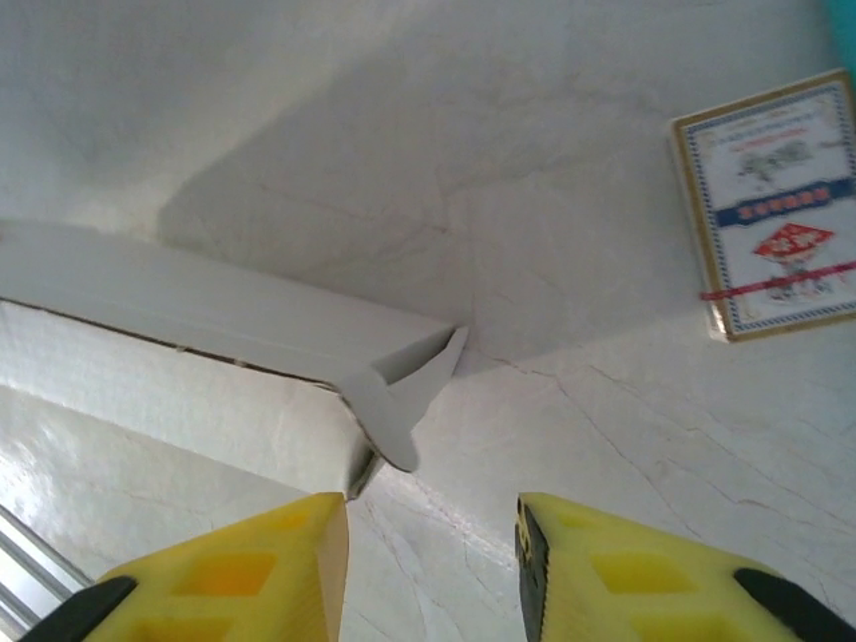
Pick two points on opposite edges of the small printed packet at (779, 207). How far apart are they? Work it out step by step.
Physical size ≈ 8.6 cm
Edges: (757, 95), (803, 325)
Size in the image = √((803 − 757)² + (325 − 95)²) = 235 px
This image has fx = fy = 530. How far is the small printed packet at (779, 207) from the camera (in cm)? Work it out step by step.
Depth = focal length × physical size ÷ size in the image = 530 × 8.6 ÷ 235 = 19.4 cm
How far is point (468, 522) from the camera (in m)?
0.247
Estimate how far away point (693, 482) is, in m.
0.220
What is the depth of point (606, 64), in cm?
22.1
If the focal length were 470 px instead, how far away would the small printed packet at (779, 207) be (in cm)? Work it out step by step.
Depth = focal length × physical size ÷ size in the image = 470 × 8.6 ÷ 235 = 17.2 cm
